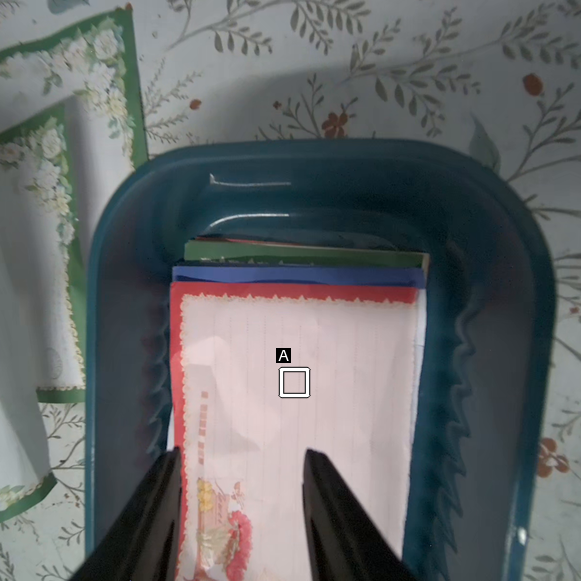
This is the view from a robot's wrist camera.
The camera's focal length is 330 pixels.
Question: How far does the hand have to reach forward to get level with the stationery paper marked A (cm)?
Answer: 6.7 centimetres.

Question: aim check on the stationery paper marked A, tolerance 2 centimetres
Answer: No.

